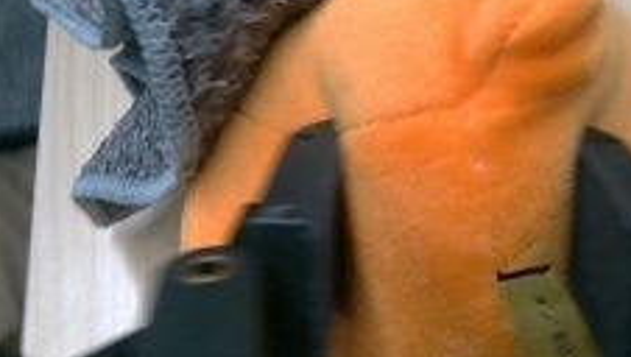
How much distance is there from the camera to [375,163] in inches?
3.38

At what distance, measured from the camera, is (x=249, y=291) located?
0.214ft

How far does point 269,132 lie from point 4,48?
122.9 cm

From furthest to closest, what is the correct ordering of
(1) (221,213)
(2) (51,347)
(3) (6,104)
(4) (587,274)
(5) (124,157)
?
1. (3) (6,104)
2. (2) (51,347)
3. (5) (124,157)
4. (1) (221,213)
5. (4) (587,274)

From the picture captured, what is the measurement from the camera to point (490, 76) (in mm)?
83

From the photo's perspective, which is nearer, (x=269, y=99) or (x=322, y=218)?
(x=322, y=218)

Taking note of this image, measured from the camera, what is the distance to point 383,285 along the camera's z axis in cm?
8.5

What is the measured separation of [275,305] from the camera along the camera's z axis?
0.241 feet

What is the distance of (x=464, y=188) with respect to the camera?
0.083 metres

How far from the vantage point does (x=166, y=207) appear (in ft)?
0.737

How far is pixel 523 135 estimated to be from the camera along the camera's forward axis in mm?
84

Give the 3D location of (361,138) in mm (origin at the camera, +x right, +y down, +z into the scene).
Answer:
(7, -6, 89)

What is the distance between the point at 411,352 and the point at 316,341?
0.018m

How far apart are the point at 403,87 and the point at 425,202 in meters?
0.024

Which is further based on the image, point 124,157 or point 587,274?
point 124,157

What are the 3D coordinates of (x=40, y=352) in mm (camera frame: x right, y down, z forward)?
(-82, 52, 201)

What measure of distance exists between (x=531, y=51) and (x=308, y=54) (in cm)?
4.8

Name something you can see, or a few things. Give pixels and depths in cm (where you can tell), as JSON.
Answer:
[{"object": "cuff", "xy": [140, 51]}, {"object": "small tag", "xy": [554, 338], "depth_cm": 8.4}]
